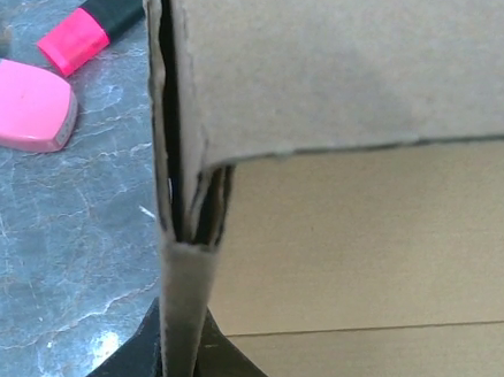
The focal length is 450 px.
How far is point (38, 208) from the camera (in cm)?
24.7
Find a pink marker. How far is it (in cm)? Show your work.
Location: (114, 8)
Edges: (82, 5), (112, 42)
Size in pixels = sqrt((112 - 82)^2 + (42 - 5)^2) = 48 px
Real size: about 2.5 cm
Distance from the camera = focal length * real size / size in pixels = 450 * 2.5 / 48 = 23.4 cm
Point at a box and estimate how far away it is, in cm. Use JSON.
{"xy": [352, 143], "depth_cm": 4.6}
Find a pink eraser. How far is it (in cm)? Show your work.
Location: (22, 106)
Edges: (9, 147), (35, 67)
Size in pixels = sqrt((35 - 9)^2 + (147 - 67)^2) = 84 px
Real size: about 4.4 cm
Distance from the camera = focal length * real size / size in pixels = 450 * 4.4 / 84 = 23.6 cm
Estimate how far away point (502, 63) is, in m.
0.050
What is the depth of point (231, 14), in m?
0.056
